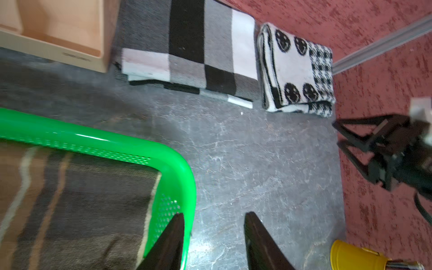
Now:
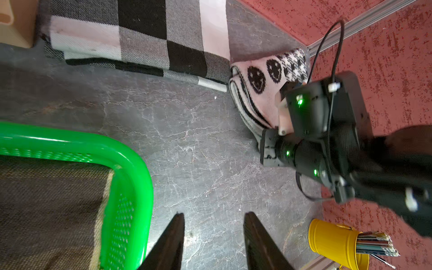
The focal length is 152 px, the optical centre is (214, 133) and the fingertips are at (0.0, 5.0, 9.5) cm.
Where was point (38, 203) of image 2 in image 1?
[107, 194]
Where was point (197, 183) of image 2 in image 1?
[223, 190]
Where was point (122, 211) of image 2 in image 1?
[165, 208]
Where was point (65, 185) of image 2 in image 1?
[127, 182]
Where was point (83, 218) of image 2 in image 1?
[138, 210]
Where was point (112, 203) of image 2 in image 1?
[156, 200]
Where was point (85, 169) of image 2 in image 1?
[142, 170]
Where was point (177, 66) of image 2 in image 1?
[212, 86]
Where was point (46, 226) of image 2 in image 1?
[111, 214]
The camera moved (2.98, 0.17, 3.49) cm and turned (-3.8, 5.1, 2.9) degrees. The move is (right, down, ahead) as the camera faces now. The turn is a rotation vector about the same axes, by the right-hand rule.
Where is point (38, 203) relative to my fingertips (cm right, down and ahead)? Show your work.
In image 1: (107, 194)
Lens distortion: small
Corrected for the turn = (107, 194) rotated by (3.8, -5.1, -2.9) degrees = (92, 192)
Parallax in x = 92 − 38 = 54 px
Pixels from centre = 92 − 214 = -122 px
Depth = (focal length × move right − pixels from centre × move ahead) / parallax = (152 × 2.98 − (-122) × 3.49) / 54 = (452.96 − (-425.78)) / 54 = 878.74 / 54 = 16.3 cm
Right of the camera ≈ -19.0 cm
Down from the camera ≈ 7.0 cm
From the fingertips = (right, down, depth) − fingertips = (-19.0, 7.0, 16.3) − (0.0, 5.0, 9.5) = (-19.0, 2.0, 6.8) cm
Between the fingers? no
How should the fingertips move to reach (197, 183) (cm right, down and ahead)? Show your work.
In image 1: (223, 190)
Lens distortion: small
Corrected for the turn = (223, 190) rotated by (3.8, -5.1, -2.9) degrees = (212, 178)
Parallax in x = 212 − 197 = 15 px
Pixels from centre = 212 − 214 = -2 px
Depth = (focal length × move right − pixels from centre × move ahead) / parallax = (152 × 2.98 − (-2) × 3.49) / 15 = (452.96 − (-6.98)) / 15 = 459.94 / 15 = 30.7 cm
Right of the camera ≈ -3.6 cm
Down from the camera ≈ 9.3 cm
From the fingertips = (right, down, depth) − fingertips = (-3.6, 9.3, 30.7) − (0.0, 5.0, 9.5) = (-3.6, 4.3, 21.2) cm
Between the fingers? no
